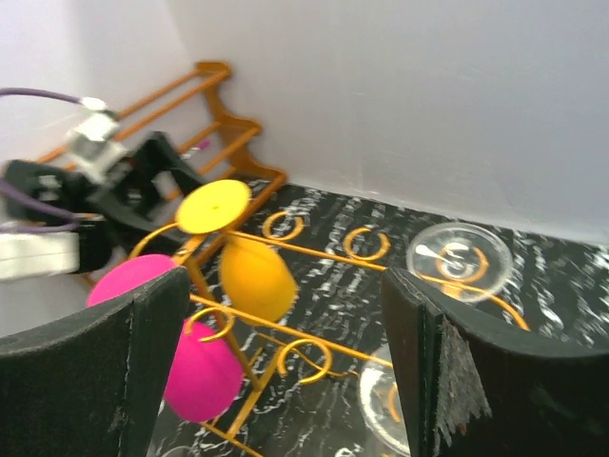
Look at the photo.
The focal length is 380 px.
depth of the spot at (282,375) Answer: The spot at (282,375) sits about 58.8 cm away.
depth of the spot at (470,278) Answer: The spot at (470,278) sits about 26.3 cm away.
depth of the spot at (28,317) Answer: The spot at (28,317) sits about 70.0 cm away.
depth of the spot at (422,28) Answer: The spot at (422,28) sits about 59.0 cm away.
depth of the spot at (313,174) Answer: The spot at (313,174) sits about 91.5 cm away.
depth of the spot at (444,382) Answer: The spot at (444,382) sits about 9.0 cm away.
